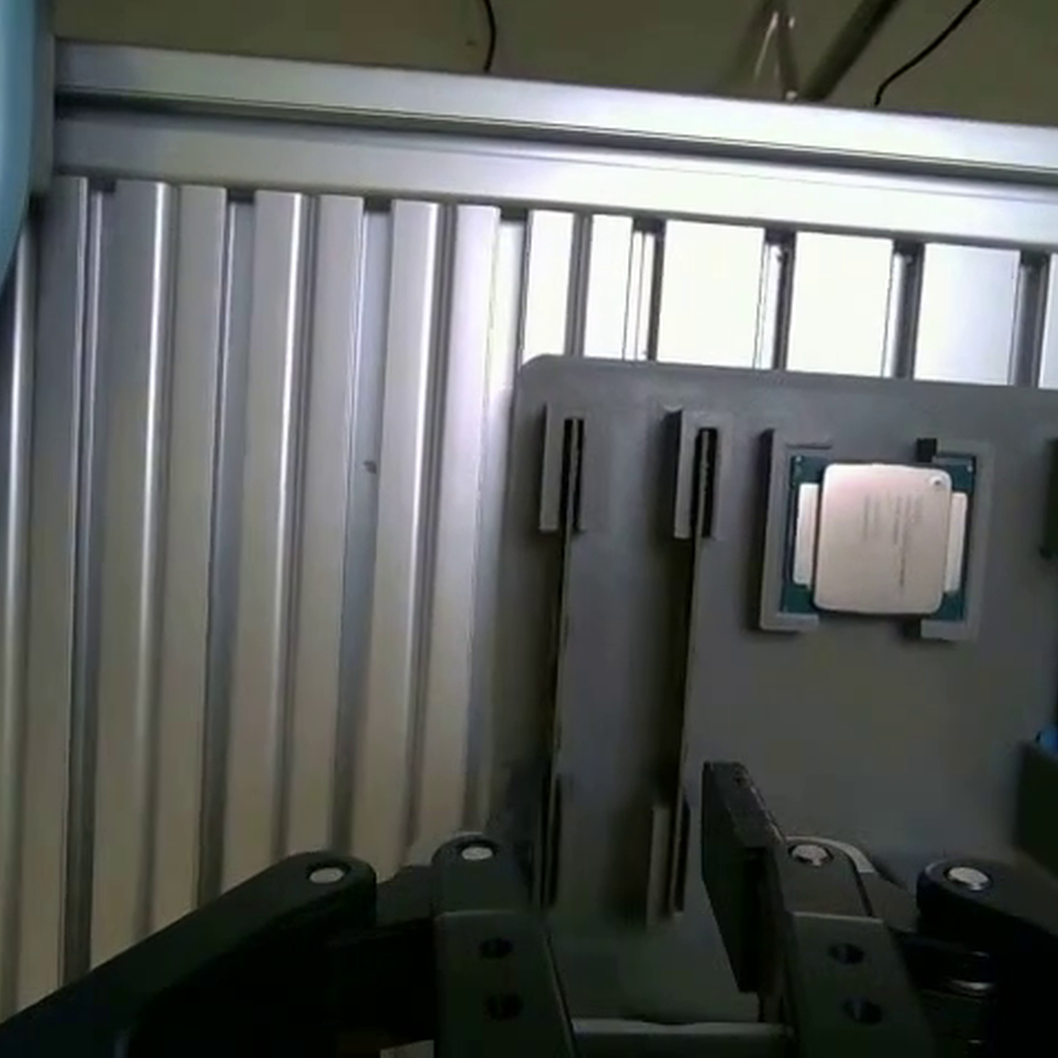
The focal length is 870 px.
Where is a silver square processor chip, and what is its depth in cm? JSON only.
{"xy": [886, 514], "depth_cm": 24.5}
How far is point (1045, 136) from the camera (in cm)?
26.0
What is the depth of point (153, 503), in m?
0.259
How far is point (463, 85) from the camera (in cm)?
25.3
